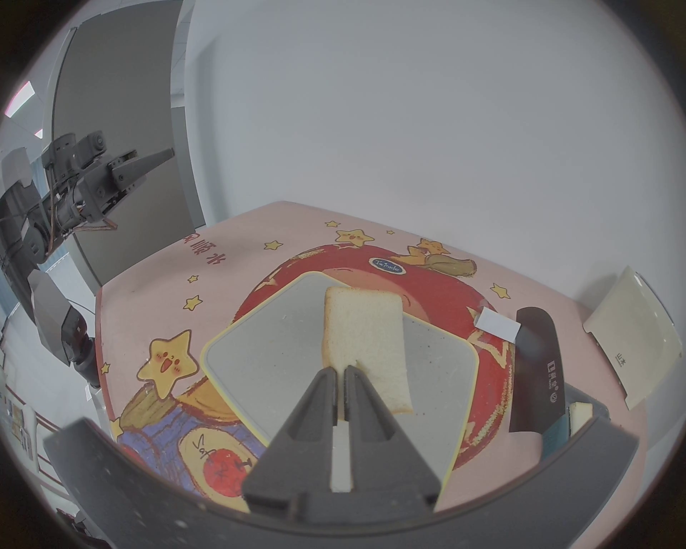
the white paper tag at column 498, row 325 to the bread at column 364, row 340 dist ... 21.7 centimeters
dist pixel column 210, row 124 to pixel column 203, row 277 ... 89.8 centimeters
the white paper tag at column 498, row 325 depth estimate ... 19.4 centimeters
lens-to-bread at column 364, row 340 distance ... 10.0 centimeters
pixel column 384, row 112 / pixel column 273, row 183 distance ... 44.2 centimeters
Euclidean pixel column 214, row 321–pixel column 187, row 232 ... 70.9 centimeters
